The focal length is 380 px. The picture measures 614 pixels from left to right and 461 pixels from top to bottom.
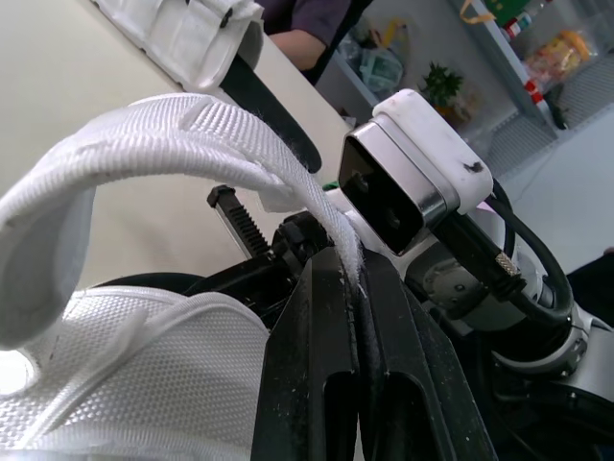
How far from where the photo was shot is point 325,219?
76 millimetres

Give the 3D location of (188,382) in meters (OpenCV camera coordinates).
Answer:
(-0.031, 0.040, 0.098)

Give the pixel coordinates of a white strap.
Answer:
(193, 144)

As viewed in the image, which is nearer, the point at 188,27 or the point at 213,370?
the point at 213,370

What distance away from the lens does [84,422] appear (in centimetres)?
7.8

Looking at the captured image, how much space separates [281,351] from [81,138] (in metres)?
0.05

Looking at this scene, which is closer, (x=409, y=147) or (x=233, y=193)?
(x=409, y=147)

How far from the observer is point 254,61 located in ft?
1.15

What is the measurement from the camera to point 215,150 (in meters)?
0.07

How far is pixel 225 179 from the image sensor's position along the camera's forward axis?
0.07 m

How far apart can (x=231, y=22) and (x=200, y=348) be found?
0.26m

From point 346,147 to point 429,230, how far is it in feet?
0.13

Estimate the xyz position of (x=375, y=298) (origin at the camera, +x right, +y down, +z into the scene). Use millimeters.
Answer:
(13, 12, 69)

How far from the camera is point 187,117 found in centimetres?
6.9

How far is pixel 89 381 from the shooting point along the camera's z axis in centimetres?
8.4

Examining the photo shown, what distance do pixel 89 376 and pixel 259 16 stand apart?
29.6 cm

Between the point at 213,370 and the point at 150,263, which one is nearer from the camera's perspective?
the point at 213,370

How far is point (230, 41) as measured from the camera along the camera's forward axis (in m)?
0.28
